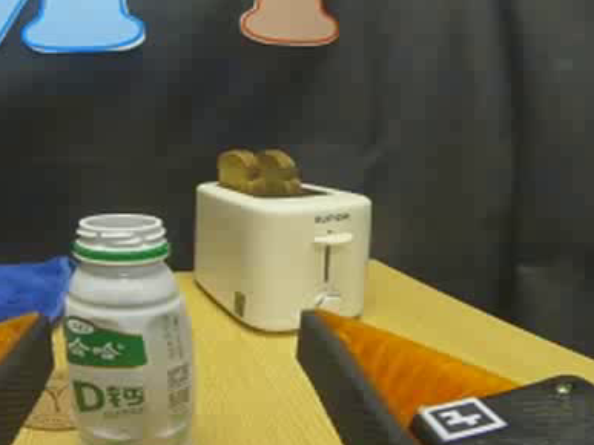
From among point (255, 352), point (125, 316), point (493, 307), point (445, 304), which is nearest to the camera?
point (125, 316)

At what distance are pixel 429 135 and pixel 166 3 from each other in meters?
0.44

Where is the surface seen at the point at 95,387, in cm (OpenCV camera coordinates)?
(-8.5, 8.7, 20.6)

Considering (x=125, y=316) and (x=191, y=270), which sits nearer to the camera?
(x=125, y=316)

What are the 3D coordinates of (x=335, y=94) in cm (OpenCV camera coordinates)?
(6.3, -20.5, 71.1)

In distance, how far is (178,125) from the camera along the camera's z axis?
634mm

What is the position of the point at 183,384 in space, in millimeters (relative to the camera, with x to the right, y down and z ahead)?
(-49, 88, 227)

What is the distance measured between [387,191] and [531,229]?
26.9 centimetres

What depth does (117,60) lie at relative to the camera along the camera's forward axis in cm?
59.4

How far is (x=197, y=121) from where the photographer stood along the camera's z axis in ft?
2.11

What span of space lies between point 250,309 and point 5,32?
20.25 inches

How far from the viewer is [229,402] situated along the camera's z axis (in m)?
0.33

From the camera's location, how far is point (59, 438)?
0.826ft

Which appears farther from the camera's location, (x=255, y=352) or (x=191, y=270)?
(x=191, y=270)

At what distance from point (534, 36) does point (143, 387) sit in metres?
0.84

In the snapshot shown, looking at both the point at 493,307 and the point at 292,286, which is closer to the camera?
the point at 292,286

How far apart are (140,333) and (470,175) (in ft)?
2.23

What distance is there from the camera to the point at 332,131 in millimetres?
717

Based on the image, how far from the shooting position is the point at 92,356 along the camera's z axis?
0.20 metres

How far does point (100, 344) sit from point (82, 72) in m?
0.51

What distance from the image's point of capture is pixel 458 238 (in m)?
0.79

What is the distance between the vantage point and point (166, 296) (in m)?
0.21

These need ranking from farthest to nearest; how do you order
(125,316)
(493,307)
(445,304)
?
1. (493,307)
2. (445,304)
3. (125,316)
